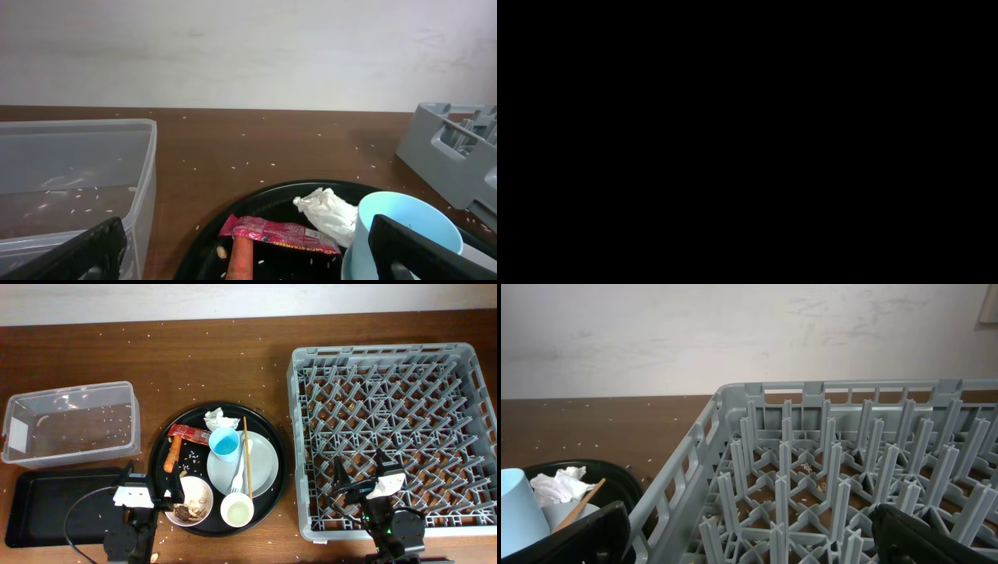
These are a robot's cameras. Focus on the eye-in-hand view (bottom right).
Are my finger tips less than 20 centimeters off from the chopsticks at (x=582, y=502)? No.
